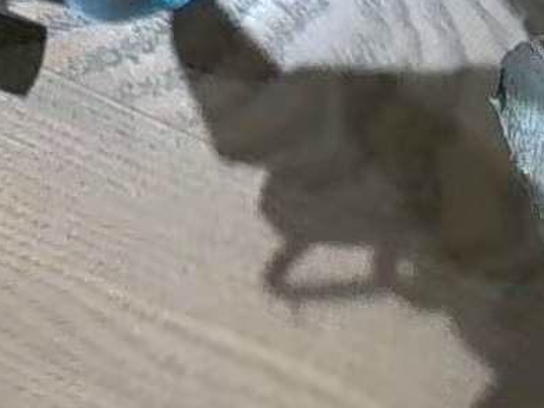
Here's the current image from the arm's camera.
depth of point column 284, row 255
31.4 centimeters
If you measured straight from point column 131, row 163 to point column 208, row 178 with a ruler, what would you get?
2.7 centimeters
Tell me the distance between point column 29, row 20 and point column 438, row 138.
13.9 centimeters
